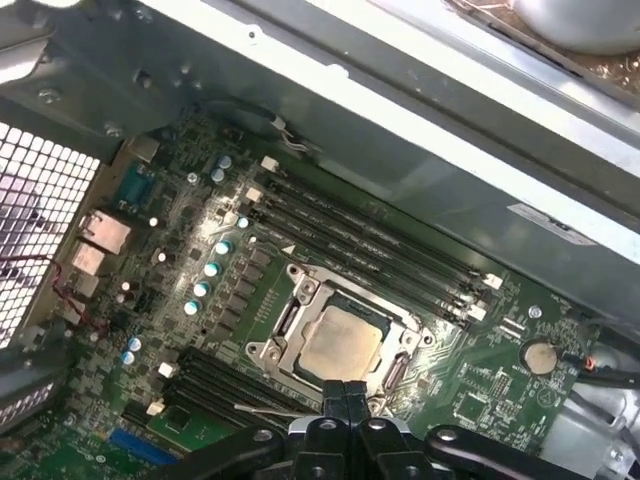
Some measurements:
How far off is the silver cpu cover at (305,291) from whoever took this picture? -> approximately 9.4 inches
How far off is the spot at pixel (307,229) from whoever took this picture? -> approximately 9.7 inches
How far off is the spot at pixel (134,280) from whoever took this picture? -> approximately 9.6 inches
How far off is the spot at pixel (622,274) from whoever took this picture? -> approximately 5.9 inches
How far off is the spot at pixel (540,251) from whoever took this picture? -> approximately 7.0 inches
How far off is the spot at pixel (97,124) from whoever took this picture? -> approximately 6.7 inches
